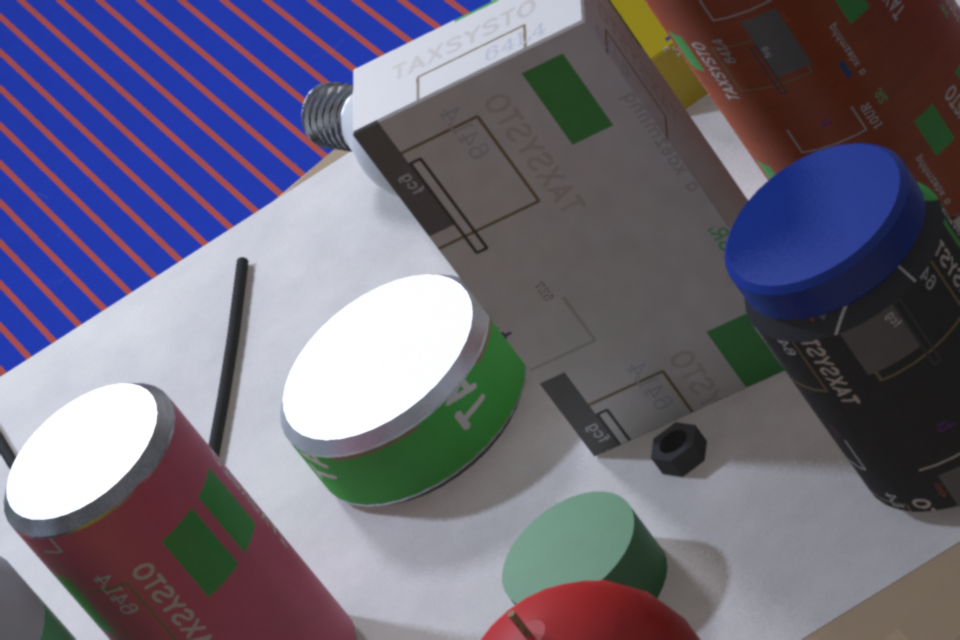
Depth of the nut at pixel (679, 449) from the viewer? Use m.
1.47
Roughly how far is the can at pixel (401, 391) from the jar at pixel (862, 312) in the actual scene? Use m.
0.24
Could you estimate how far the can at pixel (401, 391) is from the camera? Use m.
1.53
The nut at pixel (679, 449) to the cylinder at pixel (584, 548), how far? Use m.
0.06
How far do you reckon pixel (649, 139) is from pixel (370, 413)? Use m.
0.17
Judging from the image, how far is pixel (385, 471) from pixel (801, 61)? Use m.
0.21
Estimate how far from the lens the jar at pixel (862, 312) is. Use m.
1.33
